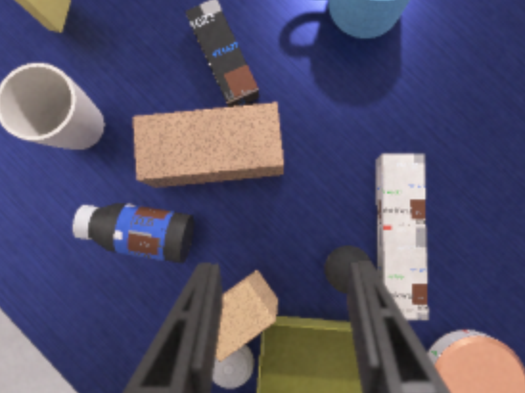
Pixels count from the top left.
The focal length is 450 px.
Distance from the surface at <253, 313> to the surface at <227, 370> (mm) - 102 mm
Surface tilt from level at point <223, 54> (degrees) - 0°
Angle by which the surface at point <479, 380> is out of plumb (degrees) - 90°
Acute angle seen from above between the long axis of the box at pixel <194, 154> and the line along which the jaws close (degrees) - 5°
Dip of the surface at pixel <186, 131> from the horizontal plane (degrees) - 0°
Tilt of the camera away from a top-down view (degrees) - 6°
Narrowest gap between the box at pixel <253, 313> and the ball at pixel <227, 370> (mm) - 6 mm
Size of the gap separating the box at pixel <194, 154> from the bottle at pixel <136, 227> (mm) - 20 mm
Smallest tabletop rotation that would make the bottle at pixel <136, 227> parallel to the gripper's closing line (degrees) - 10°
